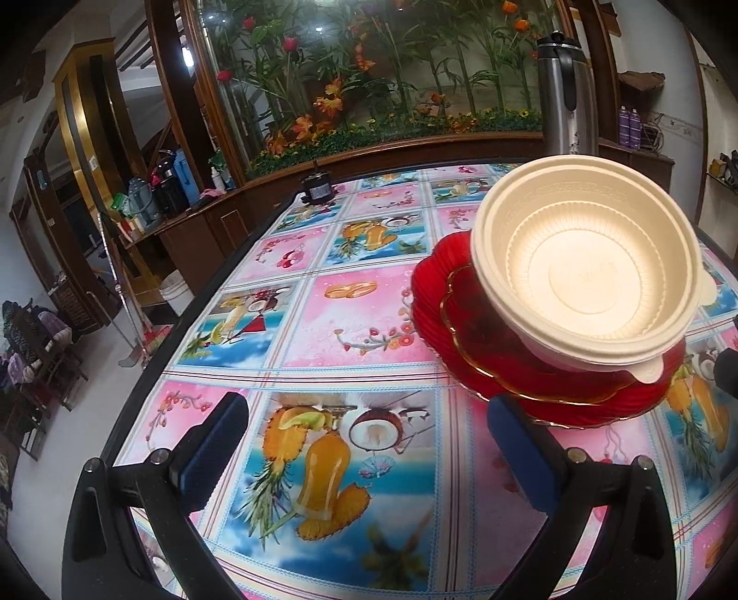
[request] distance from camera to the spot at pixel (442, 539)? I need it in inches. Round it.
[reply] roughly 4 in
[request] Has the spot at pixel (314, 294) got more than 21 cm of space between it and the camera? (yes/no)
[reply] yes
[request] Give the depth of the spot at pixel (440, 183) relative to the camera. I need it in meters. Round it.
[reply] roughly 0.49 m
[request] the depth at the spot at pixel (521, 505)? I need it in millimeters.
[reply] roughly 106 mm
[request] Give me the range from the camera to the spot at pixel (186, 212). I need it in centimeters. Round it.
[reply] roughly 125 cm
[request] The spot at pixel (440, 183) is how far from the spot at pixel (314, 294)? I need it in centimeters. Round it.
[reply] roughly 35 cm
